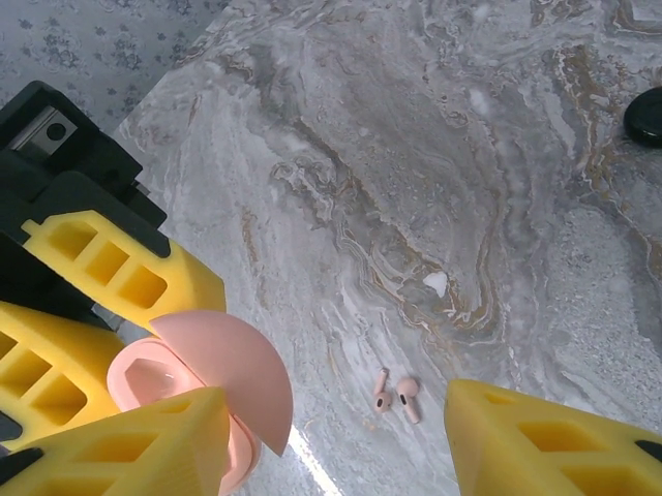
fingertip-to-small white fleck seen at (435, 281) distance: 0.258 m
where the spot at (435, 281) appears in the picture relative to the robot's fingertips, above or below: above
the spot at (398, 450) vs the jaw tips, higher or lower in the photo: lower
